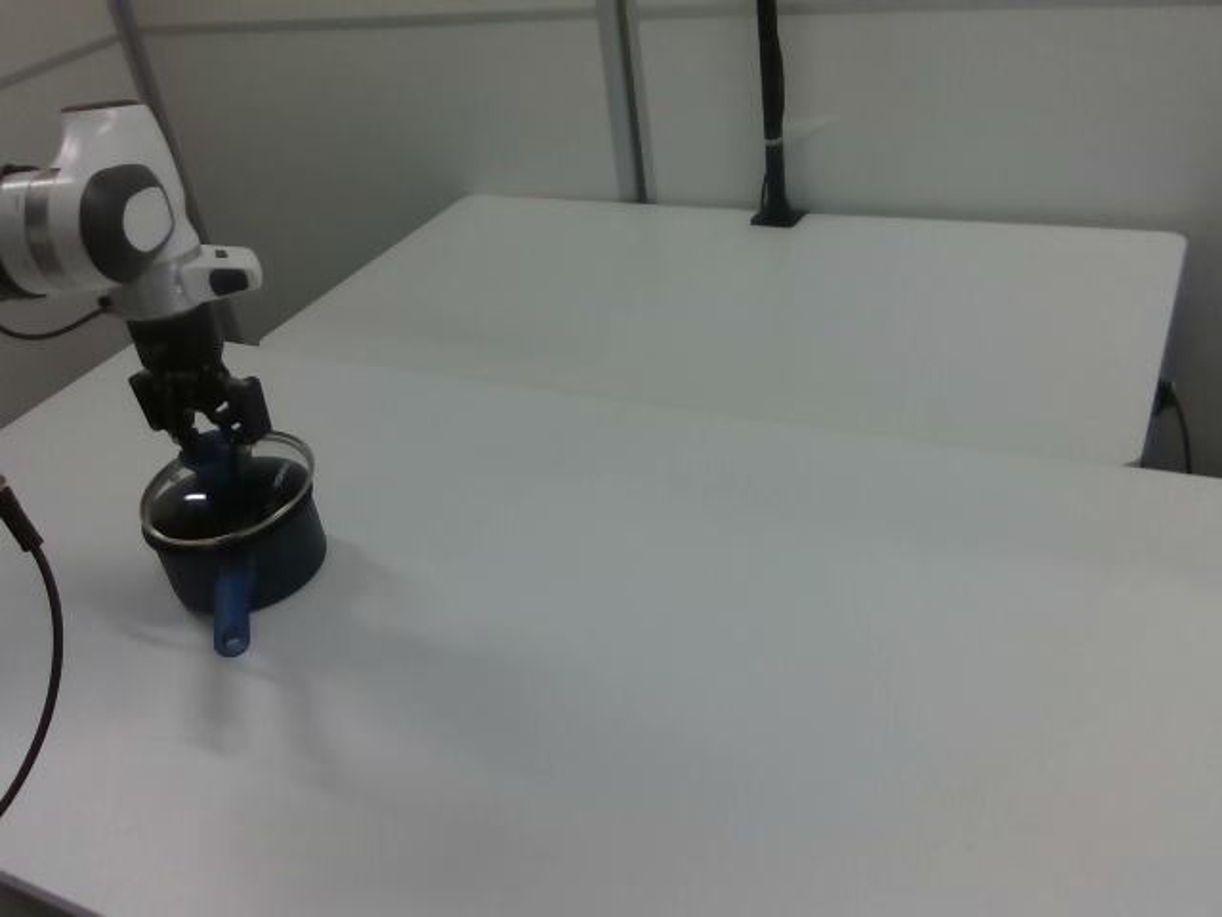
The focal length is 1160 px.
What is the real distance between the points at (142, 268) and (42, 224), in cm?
7.8
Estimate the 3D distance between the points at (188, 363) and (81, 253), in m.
0.178
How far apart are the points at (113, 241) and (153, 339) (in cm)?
15.3
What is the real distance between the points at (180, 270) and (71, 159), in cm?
13.1
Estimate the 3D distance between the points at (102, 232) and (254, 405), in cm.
23.7
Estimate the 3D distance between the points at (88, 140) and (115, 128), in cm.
2.4
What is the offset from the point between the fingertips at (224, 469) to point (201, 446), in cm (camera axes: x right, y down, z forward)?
-2.5, -2.3, 0.8
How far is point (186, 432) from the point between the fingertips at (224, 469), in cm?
5.0
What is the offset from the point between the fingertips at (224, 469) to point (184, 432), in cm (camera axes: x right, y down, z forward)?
-3.5, -3.6, -1.3
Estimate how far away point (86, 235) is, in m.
0.882
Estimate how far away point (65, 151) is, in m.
0.919
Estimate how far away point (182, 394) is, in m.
1.094
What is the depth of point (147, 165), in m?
0.961
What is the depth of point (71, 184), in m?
0.889
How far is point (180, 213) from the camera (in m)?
1.007
